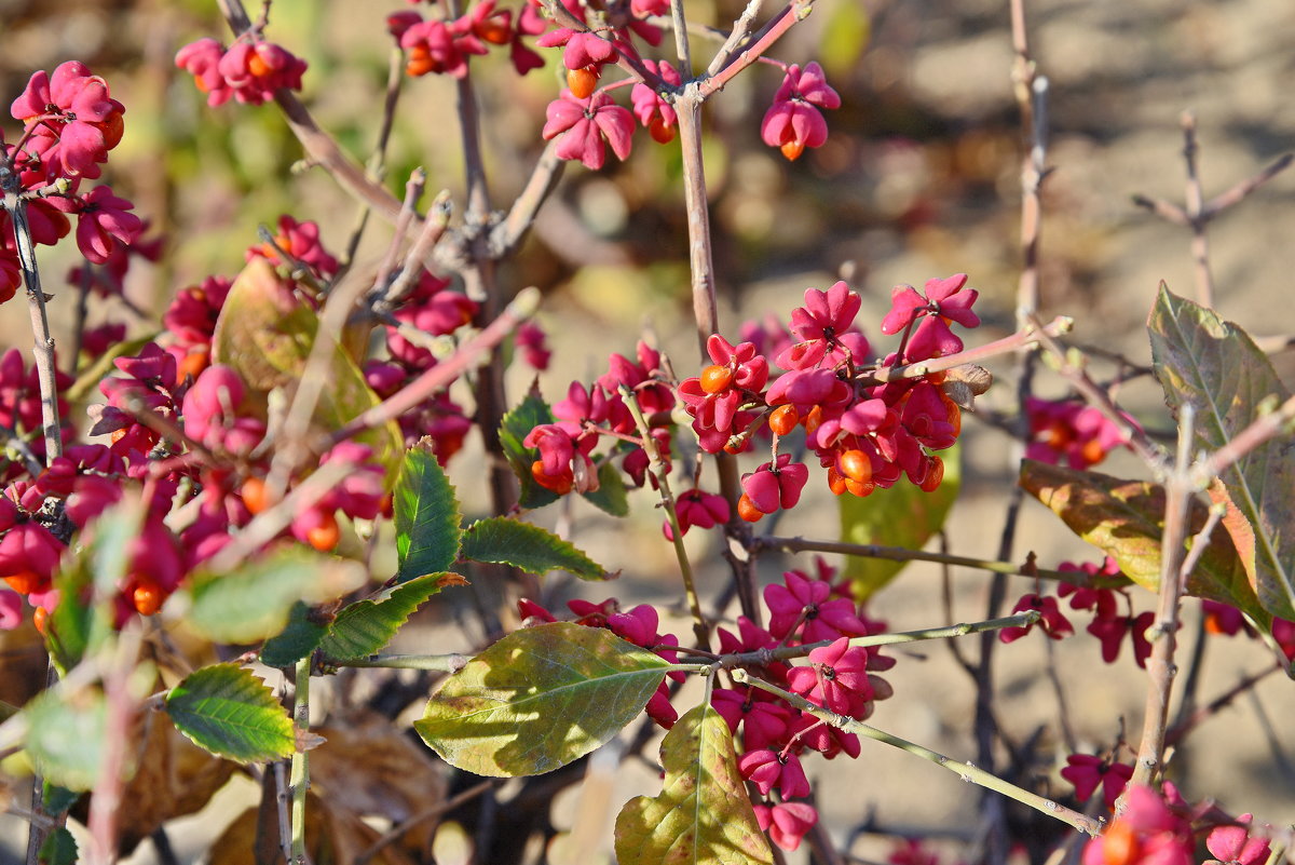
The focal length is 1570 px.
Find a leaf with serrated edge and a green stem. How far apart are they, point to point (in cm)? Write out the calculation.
Leaf with serrated edge: at (1140, 530), depth ≈ 27.0 cm
Green stem: at (856, 642), depth ≈ 25.8 cm
Offset across the image ≈ 5.3 cm
Depth offset = 27.0 - 25.8 = 1.2 cm
Total distance = √(offset across the image² + depth offset²) = √(5.3² + 1.2²) = 5.4 cm
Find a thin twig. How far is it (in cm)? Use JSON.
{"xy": [1164, 609], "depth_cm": 21.8}
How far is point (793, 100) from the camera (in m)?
0.27
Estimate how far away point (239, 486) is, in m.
0.22
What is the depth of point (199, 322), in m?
0.29
